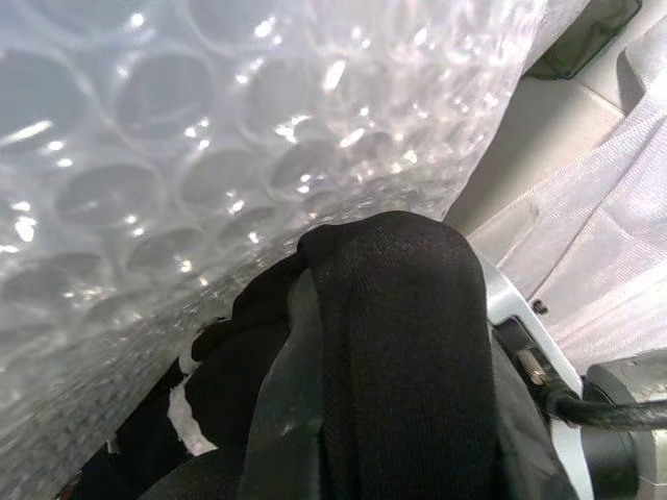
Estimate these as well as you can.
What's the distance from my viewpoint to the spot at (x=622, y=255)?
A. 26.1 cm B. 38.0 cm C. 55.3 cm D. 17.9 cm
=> B.
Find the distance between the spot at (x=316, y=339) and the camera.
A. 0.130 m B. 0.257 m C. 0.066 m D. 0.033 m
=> C.
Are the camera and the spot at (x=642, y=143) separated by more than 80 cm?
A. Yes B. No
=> B.
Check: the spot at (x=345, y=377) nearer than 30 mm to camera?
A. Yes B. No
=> B.
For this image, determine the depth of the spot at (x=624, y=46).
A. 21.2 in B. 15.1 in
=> B.
